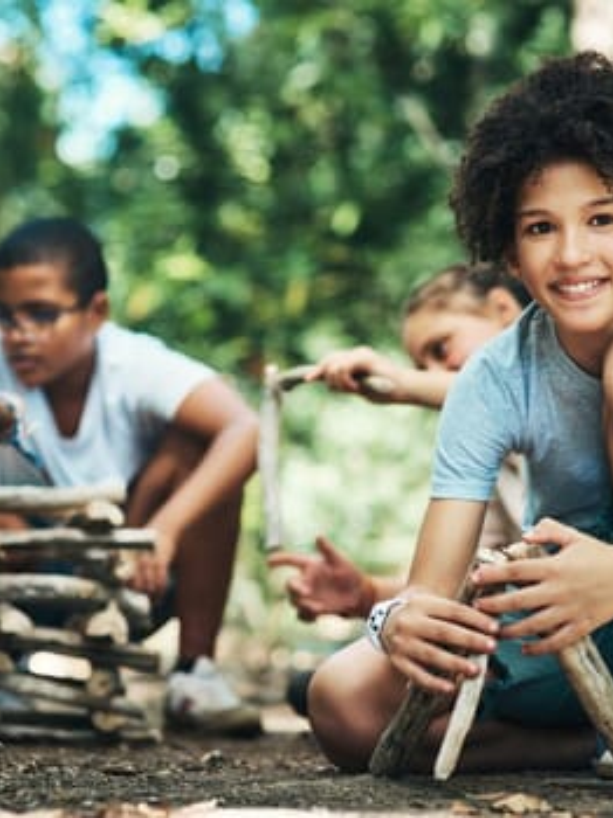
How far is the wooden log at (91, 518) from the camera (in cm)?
386.5
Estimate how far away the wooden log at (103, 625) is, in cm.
392.8
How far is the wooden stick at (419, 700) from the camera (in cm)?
258.2
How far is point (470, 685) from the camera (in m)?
2.379
